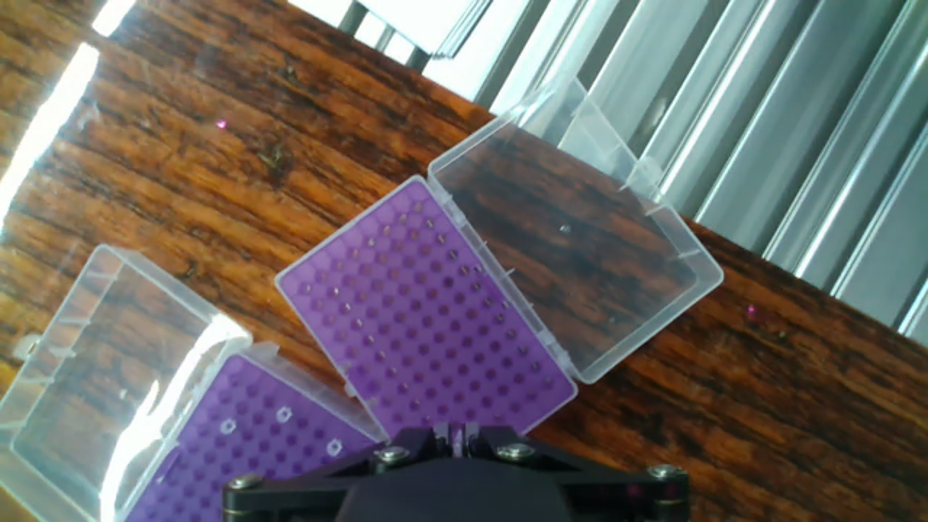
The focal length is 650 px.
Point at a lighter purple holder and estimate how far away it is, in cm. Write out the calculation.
Position in the image: (440, 355)
Endpoints: (352, 391), (496, 283)
Apparent size = √((496 - 352)² + (391 - 283)²) = 180 px
True size ≈ 8.0 cm
Distance from the camera = focal length × true size / apparent size = 650 × 8.0 / 180 = 28.9 cm
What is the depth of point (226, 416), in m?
0.29
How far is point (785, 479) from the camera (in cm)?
32.9
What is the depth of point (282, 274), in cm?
29.3
